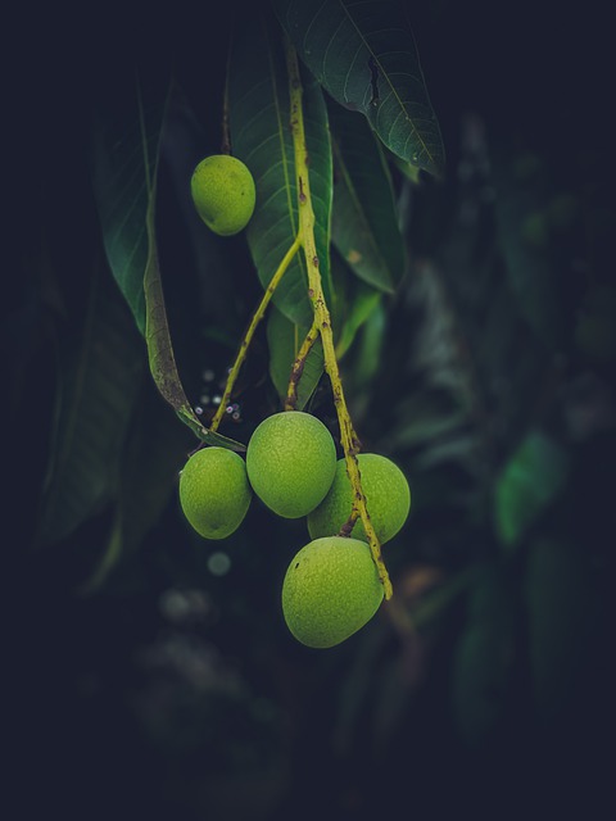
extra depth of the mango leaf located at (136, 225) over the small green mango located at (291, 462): 7.8 inches
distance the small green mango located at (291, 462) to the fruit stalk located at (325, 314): 3.3 inches
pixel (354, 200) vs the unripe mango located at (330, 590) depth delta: 11.3 inches
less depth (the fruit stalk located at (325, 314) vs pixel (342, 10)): the fruit stalk located at (325, 314)
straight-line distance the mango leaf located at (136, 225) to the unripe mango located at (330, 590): 13.0 inches
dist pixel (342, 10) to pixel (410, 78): 2.6 inches
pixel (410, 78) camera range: 28.9 inches
